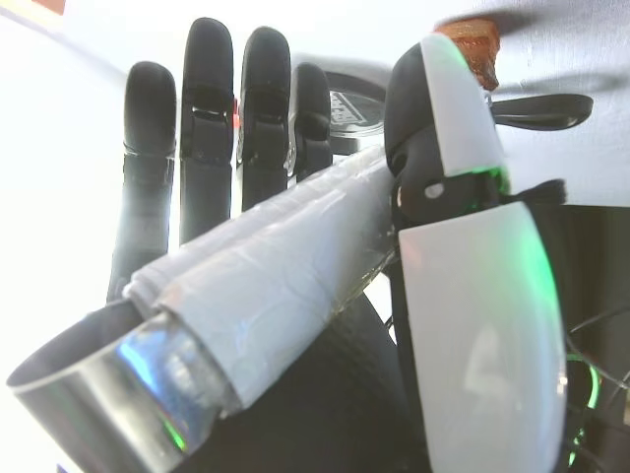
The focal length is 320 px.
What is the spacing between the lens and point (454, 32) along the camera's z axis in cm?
17.2

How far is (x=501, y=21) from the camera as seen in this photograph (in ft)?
0.538

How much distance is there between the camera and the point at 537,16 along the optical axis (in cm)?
15.6

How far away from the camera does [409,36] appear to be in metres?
0.188

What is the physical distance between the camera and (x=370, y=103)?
25.1 centimetres

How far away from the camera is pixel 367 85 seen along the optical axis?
0.242 metres

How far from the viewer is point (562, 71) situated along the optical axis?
0.631 feet

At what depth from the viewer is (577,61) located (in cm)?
18.2

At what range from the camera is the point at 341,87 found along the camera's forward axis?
242 millimetres
